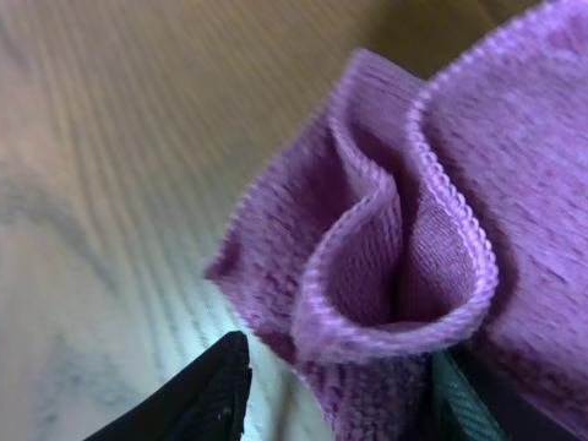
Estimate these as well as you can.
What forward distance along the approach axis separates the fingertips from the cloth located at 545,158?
approximately 10 mm
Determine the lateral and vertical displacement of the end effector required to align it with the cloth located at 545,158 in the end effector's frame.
right: 44 mm; up: 48 mm
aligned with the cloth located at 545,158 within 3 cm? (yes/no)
no
